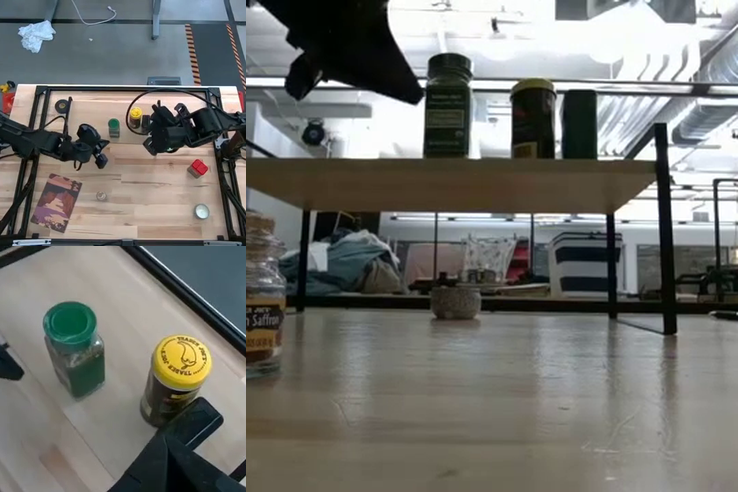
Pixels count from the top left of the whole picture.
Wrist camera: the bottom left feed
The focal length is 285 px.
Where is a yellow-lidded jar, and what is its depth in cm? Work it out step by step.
Location: (177, 380)
Endpoints: (148, 375), (200, 388)
Apparent span = √((200 - 148)² + (388 - 375)²) = 54 px
Physical span ≈ 4.4 cm
Depth = focal length · physical span / apparent span = 285 · 4.4 / 54 = 23.2 cm
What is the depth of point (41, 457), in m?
0.436
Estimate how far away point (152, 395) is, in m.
0.261
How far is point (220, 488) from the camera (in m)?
0.066
